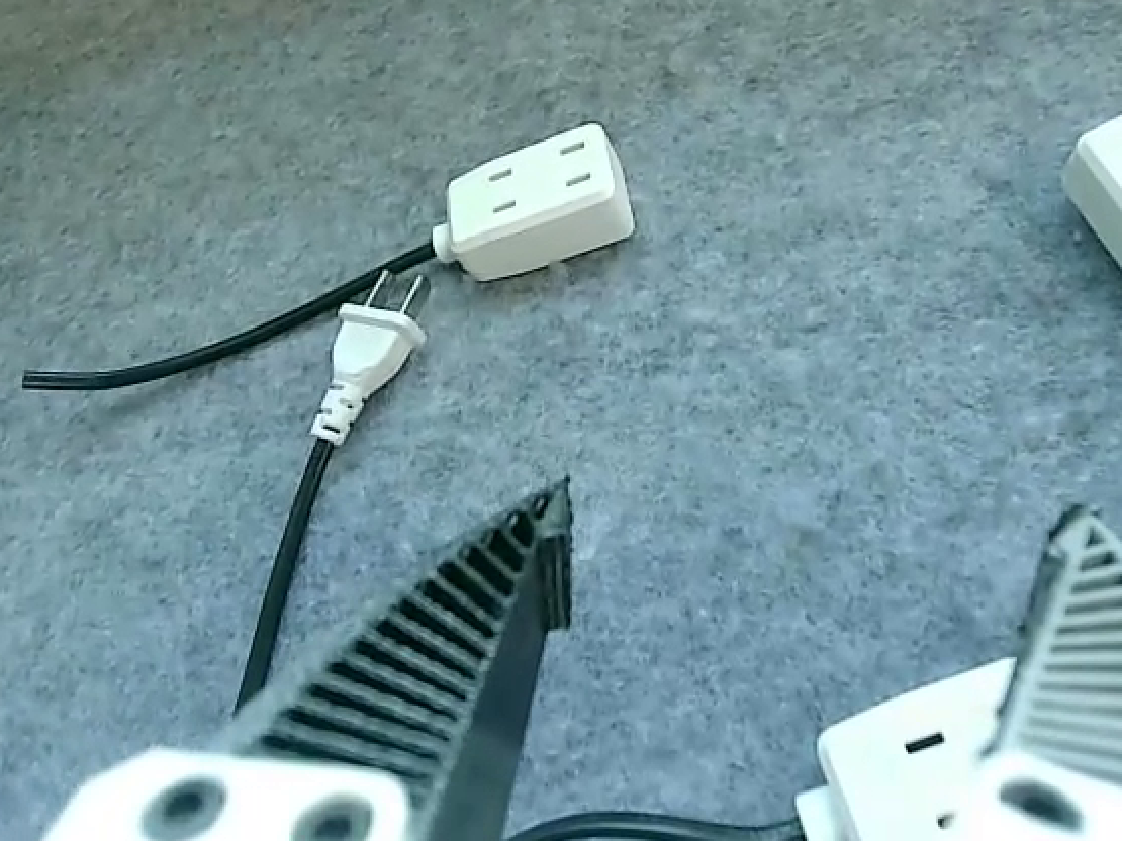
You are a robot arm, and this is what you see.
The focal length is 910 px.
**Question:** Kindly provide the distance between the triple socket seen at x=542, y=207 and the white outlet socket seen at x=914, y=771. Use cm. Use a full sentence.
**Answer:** The Euclidean distance from the triple socket seen at x=542, y=207 to the white outlet socket seen at x=914, y=771 measures 15.3 centimetres.

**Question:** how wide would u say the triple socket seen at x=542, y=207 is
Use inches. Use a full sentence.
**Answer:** The physical width of the triple socket seen at x=542, y=207 comes out to 1.2 inches.

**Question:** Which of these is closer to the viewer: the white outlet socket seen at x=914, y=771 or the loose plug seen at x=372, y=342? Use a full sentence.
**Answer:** Of the white outlet socket seen at x=914, y=771 and the loose plug seen at x=372, y=342, the shallower in depth is the white outlet socket.

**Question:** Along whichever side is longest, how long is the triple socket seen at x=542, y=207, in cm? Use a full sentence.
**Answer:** The true length of the triple socket seen at x=542, y=207, not its pixel size, is 5.0 centimetres.

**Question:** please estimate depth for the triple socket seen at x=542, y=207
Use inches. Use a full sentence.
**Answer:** Along the camera's viewing axis, the triple socket seen at x=542, y=207 is 9.3 inches out.

